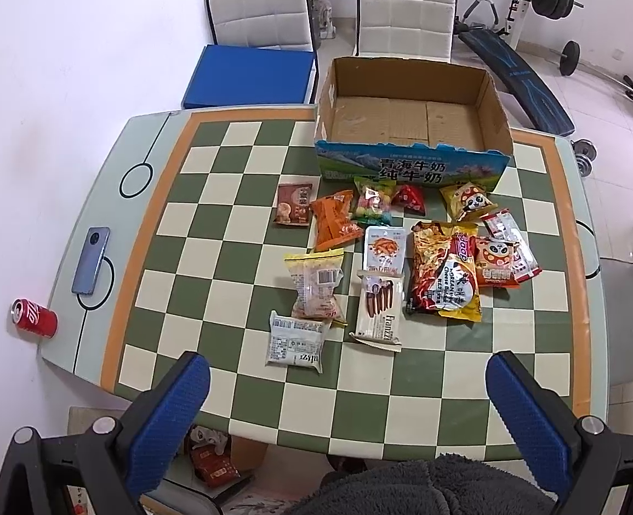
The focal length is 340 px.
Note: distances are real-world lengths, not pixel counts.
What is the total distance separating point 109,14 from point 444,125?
87.4cm

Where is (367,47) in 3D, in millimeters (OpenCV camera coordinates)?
(190, -853, 1169)

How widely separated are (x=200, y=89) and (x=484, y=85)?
92.5cm

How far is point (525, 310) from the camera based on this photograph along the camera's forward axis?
1.496 feet

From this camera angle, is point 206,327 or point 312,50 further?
point 312,50

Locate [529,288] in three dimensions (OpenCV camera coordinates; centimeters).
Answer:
(34.4, 5.1, 46.9)

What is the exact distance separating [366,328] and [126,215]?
21.40 inches

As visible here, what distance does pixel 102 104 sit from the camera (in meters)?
0.668

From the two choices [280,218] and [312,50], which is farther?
[312,50]

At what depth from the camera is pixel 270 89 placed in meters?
1.081

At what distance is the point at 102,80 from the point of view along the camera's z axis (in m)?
0.642

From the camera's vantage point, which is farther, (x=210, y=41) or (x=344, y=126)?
(x=210, y=41)

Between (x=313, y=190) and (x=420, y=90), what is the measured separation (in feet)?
1.090

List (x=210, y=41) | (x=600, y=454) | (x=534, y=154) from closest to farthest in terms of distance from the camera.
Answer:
1. (x=600, y=454)
2. (x=534, y=154)
3. (x=210, y=41)

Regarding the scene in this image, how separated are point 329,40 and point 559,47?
1.661 m

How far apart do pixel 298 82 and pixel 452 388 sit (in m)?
1.089

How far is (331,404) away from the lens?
449 millimetres

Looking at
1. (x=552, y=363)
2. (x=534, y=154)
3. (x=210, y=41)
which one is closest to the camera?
(x=552, y=363)

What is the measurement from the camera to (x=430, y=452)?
396 mm

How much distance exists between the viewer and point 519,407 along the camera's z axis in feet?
0.271

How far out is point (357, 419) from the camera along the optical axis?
43.4cm

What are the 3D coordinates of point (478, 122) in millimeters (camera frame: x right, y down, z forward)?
(333, -285, 607)

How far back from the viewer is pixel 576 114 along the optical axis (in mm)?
1476
